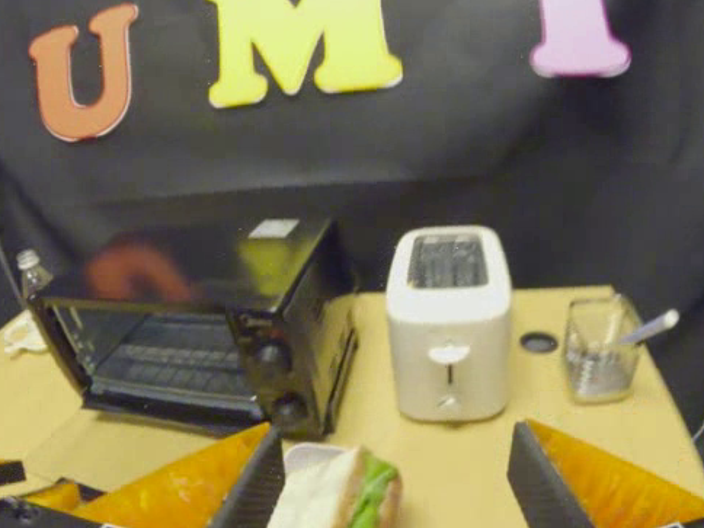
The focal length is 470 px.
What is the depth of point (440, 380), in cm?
42.8
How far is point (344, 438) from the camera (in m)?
0.443
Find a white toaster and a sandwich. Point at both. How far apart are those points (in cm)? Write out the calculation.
White toaster: pixel (451, 285), depth ≈ 44.7 cm
Sandwich: pixel (341, 499), depth ≈ 25.9 cm
Gap in the image plane ≈ 16.9 cm
Depth gap = 44.7 - 25.9 = 18.8 cm
Distance = √(gap in the image plane² + depth gap²) = √(16.9² + 18.8²) = 25.3 cm
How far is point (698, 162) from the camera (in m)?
0.657
